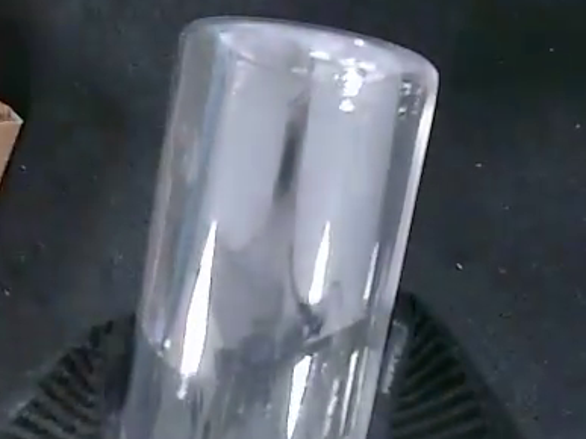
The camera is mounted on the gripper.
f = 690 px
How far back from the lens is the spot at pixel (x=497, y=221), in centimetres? The spot at pixel (x=497, y=221) sits about 15.7 centimetres away.
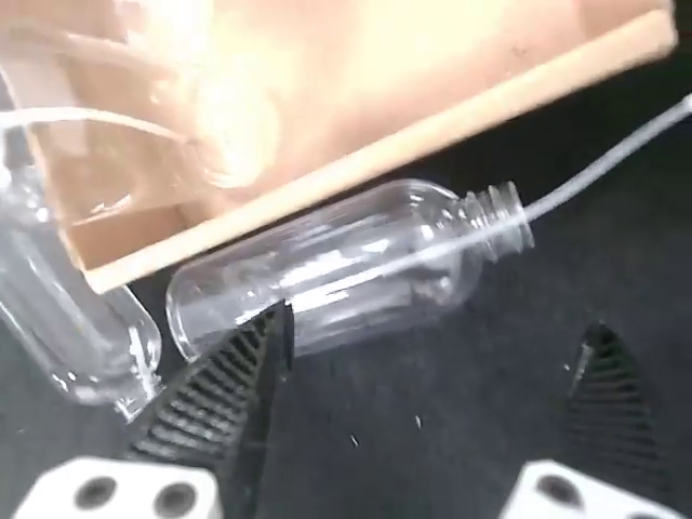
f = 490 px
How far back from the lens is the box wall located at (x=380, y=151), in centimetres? The box wall located at (x=380, y=151) sits about 11.7 centimetres away.
